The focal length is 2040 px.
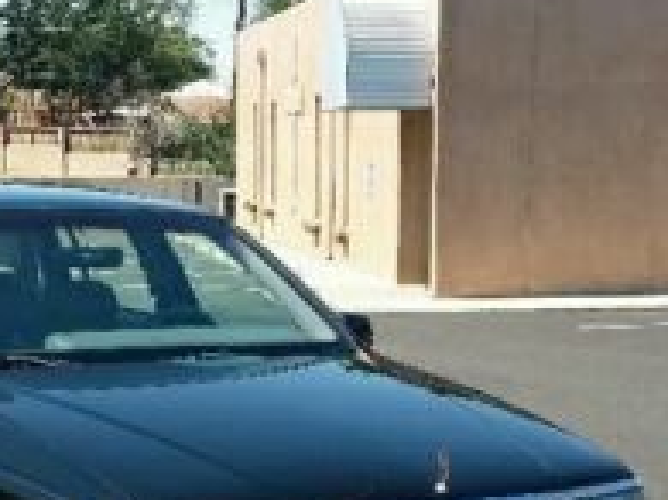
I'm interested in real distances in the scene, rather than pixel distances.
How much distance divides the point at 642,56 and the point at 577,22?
0.95 m

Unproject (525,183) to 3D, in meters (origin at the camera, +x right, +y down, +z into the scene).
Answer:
(2.34, -0.81, 25.16)

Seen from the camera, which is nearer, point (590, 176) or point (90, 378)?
point (90, 378)

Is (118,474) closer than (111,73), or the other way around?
(118,474)

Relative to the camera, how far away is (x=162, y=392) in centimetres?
585

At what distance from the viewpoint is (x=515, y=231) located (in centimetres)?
2516

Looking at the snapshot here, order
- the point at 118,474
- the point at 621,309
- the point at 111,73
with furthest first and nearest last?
the point at 111,73 → the point at 621,309 → the point at 118,474

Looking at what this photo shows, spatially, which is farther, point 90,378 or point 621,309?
point 621,309

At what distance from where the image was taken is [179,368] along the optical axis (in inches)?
243

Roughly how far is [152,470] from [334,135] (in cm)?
2528

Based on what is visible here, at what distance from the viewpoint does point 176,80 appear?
65.0 meters

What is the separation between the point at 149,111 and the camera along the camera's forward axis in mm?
65025

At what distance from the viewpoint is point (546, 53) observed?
25.1m

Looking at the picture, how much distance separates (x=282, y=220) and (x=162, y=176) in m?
15.4

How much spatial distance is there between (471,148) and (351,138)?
4.50m

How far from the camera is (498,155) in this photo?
25042mm

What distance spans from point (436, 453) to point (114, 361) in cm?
126

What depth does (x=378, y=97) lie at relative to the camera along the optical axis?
2482 cm

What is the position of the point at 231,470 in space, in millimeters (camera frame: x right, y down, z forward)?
(-263, 565, 5189)

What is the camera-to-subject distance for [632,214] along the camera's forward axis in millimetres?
25515

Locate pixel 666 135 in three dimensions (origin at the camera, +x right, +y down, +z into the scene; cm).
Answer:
(408, -140, 2551)

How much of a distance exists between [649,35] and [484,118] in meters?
2.30

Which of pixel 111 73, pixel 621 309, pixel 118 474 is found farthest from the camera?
pixel 111 73
